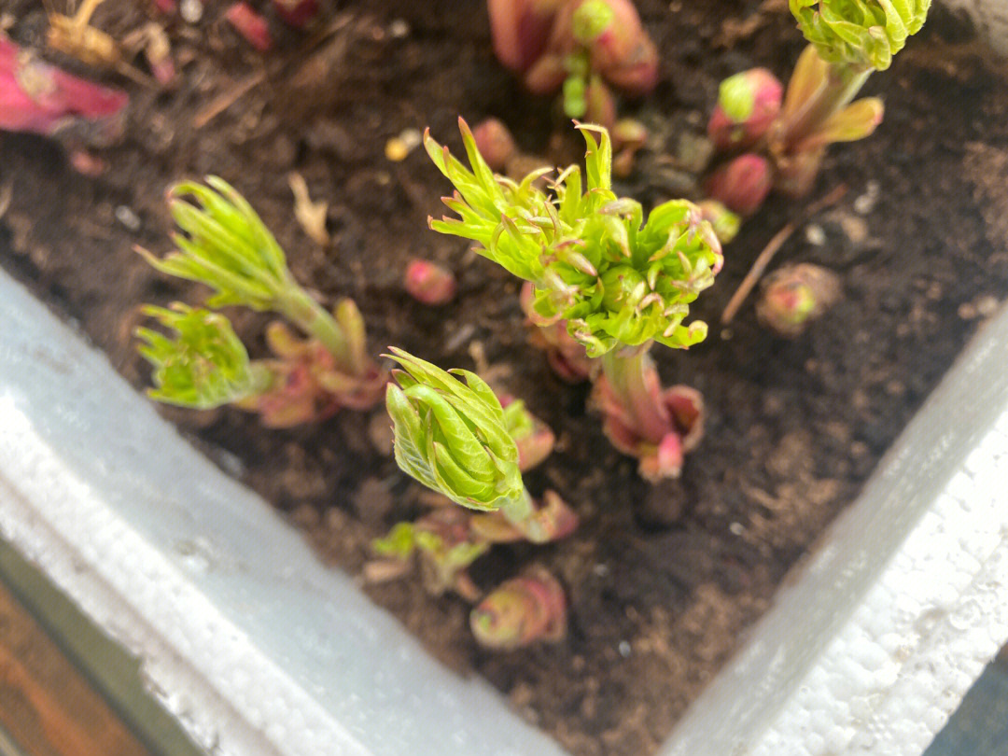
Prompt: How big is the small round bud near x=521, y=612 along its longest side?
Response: 2.4 cm

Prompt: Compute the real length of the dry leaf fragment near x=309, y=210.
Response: 2.2 cm

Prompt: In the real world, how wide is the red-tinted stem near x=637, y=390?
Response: 0.9 cm

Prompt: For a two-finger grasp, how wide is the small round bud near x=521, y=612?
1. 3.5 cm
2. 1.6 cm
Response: 2

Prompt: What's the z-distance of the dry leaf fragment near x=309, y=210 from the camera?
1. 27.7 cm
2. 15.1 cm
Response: 1

